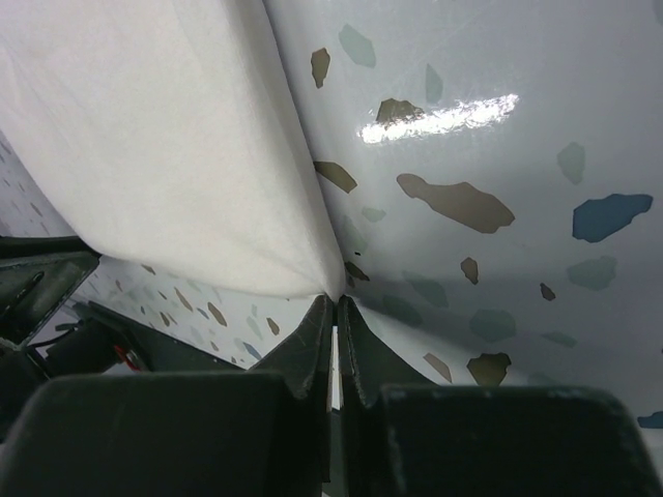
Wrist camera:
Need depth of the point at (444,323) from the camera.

5.1in

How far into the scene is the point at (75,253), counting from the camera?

11.3in

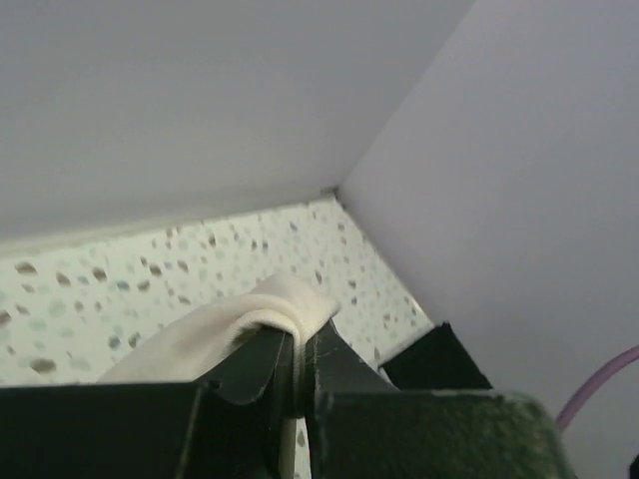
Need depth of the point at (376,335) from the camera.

27.1in

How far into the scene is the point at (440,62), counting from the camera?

28.7in

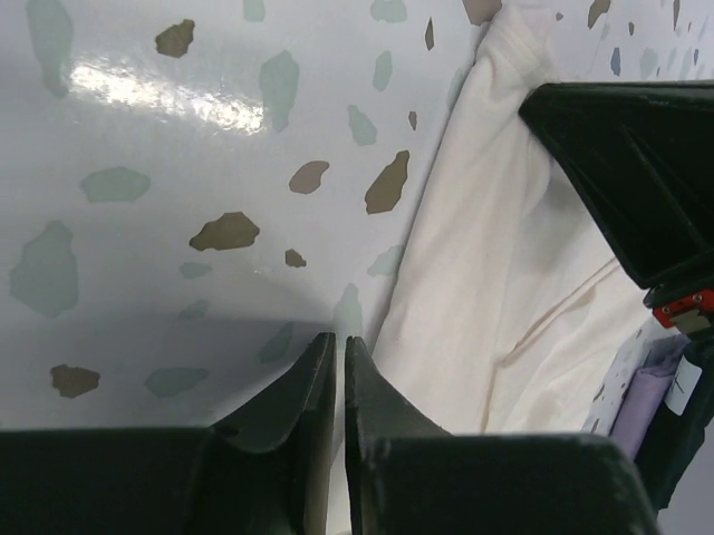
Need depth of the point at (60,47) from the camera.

3.3in

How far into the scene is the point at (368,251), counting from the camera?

6.1in

